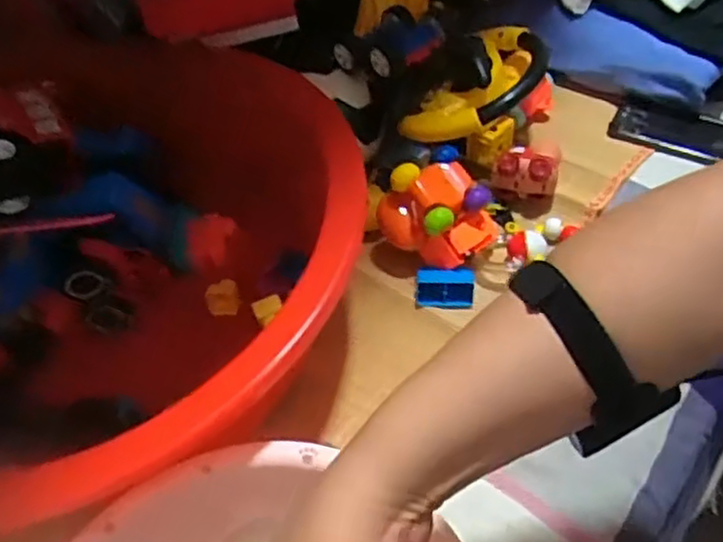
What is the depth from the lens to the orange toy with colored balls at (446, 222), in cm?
71.3
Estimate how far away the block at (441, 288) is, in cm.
70.4
